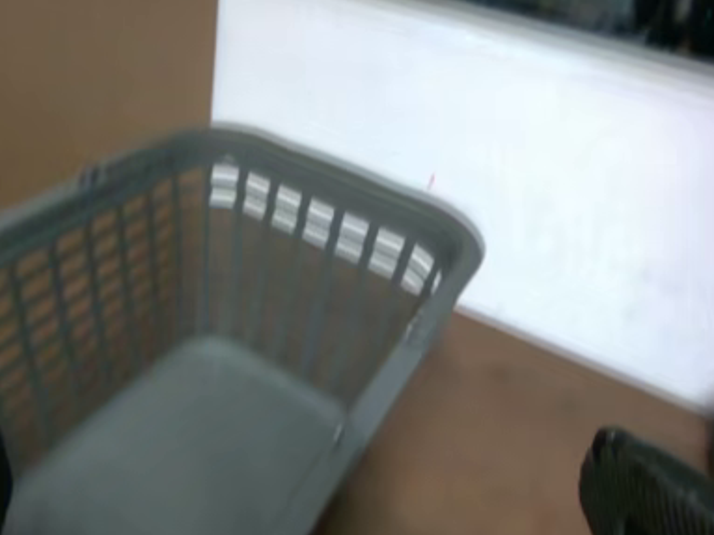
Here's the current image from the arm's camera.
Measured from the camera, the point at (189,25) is 764 millimeters away.
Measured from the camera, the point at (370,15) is 741 millimeters away.
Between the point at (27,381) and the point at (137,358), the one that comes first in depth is the point at (27,381).
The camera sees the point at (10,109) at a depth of 556 millimeters.
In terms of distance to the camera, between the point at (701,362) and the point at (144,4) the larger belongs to the point at (701,362).
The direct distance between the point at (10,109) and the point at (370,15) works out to 430 millimeters.
